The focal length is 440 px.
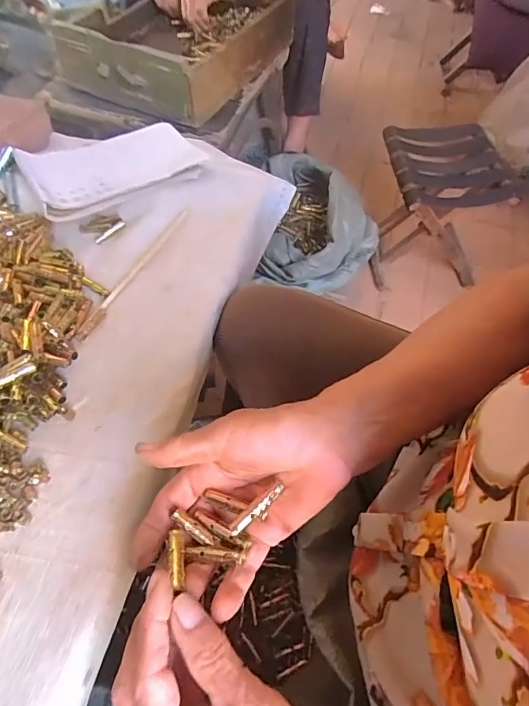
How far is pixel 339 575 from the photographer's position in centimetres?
42.6

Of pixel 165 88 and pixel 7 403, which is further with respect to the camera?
pixel 165 88

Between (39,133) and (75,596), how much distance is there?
23.43 inches

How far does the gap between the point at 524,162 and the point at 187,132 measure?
977 millimetres

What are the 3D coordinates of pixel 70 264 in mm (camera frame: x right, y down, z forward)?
(-208, -94, 474)

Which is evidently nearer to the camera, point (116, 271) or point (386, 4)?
point (116, 271)

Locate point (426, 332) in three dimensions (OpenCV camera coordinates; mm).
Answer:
(119, -15, 325)

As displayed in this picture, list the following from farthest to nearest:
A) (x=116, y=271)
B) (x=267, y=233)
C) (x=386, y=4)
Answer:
(x=386, y=4) → (x=267, y=233) → (x=116, y=271)

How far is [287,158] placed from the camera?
124.5cm

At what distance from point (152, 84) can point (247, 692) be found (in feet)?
3.059

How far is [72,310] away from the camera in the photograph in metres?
0.444

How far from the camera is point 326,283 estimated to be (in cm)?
115.6

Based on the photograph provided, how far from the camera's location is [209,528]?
0.286m

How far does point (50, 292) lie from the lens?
44.8 centimetres

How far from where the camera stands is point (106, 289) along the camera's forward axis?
1.536 ft

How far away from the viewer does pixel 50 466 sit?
0.363m

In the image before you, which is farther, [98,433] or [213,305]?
[213,305]

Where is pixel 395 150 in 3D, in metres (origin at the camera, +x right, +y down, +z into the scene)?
(0.313, -0.487, 1.061)

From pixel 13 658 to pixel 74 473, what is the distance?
0.408 feet

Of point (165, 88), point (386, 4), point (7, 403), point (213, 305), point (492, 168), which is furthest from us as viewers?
point (386, 4)

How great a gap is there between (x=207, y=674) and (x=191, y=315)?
0.975 ft

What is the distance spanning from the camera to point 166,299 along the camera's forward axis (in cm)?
45.2

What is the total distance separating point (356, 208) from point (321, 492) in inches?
40.09
